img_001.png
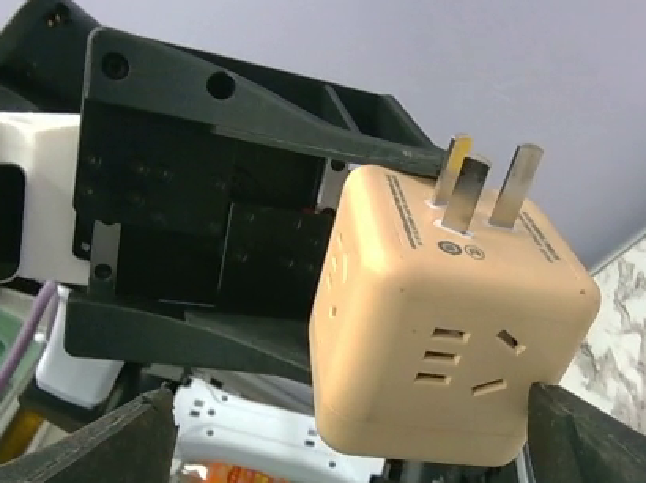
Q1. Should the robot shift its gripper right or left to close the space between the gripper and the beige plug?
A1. right

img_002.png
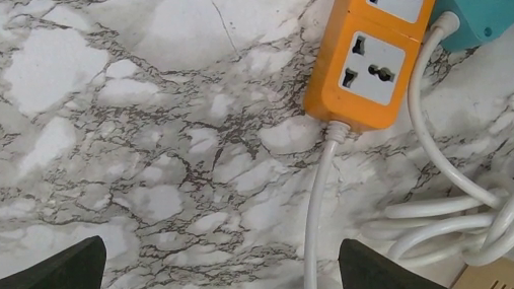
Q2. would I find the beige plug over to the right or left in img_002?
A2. right

